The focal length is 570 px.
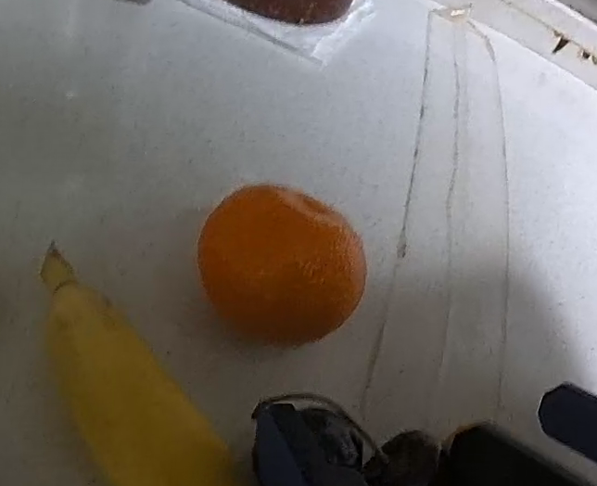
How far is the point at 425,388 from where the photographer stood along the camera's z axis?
0.18m

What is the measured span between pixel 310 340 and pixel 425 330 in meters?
0.05

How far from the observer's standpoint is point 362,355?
0.581 ft

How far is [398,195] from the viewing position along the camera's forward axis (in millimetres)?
231

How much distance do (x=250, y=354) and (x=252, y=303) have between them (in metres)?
0.03

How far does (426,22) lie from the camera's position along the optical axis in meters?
0.36

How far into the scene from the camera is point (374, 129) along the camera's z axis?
25.6cm

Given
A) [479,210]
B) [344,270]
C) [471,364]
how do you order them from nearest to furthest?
[344,270], [471,364], [479,210]

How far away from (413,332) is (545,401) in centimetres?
5.2

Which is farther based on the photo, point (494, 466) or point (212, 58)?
point (212, 58)

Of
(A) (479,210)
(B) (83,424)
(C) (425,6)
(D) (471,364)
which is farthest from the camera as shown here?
(C) (425,6)

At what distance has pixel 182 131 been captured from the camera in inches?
8.50

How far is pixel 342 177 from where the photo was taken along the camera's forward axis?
0.23 meters

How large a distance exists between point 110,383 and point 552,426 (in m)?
0.14

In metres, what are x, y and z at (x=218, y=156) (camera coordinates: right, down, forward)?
(-0.030, -0.033, 0.212)

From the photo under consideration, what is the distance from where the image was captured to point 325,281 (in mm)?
150

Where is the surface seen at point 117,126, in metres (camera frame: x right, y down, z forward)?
(-0.068, -0.045, 0.207)

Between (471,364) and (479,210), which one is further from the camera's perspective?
(479,210)

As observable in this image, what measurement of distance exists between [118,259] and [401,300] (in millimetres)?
97

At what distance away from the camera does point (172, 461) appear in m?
0.11

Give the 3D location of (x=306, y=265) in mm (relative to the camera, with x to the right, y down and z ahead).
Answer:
(2, 6, 147)

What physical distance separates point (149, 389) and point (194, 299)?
0.170ft

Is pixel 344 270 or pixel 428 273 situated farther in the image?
pixel 428 273
